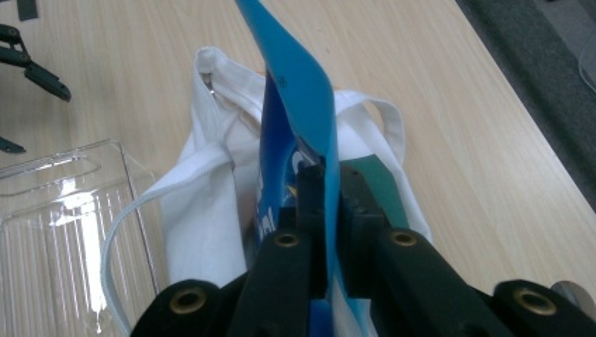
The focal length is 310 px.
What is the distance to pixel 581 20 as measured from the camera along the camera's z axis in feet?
4.018

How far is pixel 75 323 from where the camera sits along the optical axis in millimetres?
273

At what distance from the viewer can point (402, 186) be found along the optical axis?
289 mm

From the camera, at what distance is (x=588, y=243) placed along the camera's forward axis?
32.1cm

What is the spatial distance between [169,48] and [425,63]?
322mm

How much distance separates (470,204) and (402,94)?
0.485ft

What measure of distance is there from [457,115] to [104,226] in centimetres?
40.7

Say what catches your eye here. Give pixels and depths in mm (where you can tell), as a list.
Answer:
- white bag (211,211): 206 mm
- packet (295,90)

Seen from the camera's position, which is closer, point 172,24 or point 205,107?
point 205,107

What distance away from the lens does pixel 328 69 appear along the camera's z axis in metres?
0.378

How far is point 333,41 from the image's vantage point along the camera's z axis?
393 millimetres

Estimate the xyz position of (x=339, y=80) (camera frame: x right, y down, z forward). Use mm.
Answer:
(51, -107, 374)

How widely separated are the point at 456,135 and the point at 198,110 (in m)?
0.286

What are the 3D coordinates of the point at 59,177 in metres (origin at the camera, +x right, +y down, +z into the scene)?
(-0.248, 0.010, 0.316)

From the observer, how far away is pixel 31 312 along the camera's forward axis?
274 millimetres

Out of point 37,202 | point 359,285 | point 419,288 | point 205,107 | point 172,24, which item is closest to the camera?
point 419,288

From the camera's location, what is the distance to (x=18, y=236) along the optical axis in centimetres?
29.5

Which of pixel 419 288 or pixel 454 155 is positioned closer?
pixel 419 288
